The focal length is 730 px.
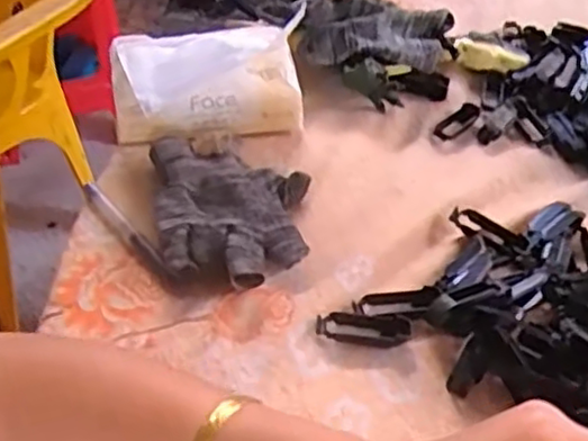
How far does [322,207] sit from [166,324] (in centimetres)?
14.2

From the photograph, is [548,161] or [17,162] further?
[17,162]

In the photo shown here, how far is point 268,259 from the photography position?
0.463 meters

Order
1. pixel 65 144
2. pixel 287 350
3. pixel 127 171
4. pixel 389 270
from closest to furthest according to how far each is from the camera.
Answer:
1. pixel 287 350
2. pixel 389 270
3. pixel 127 171
4. pixel 65 144

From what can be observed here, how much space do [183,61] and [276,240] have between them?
0.152m

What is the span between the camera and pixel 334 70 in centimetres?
60.5

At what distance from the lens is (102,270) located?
0.458 metres

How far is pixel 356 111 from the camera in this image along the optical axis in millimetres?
597

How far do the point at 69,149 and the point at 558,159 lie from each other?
930 millimetres

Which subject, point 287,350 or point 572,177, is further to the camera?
point 572,177

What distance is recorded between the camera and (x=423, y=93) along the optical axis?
2.013 ft

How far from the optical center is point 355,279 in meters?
0.458

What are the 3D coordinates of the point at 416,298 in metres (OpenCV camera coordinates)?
(0.076, 0.048, 0.449)

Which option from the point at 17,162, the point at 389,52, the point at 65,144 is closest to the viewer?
the point at 389,52

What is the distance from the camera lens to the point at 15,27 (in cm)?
99.0

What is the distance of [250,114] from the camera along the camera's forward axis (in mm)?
551

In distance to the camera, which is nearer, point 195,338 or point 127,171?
point 195,338

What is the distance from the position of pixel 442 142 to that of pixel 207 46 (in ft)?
0.655

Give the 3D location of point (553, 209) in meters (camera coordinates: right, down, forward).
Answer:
(0.183, -0.008, 0.507)

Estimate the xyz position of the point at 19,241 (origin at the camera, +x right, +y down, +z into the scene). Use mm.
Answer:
(-525, 40, 1417)

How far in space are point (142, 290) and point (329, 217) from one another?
13.9 centimetres

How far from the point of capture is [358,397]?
0.407m

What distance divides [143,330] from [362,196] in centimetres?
18.7
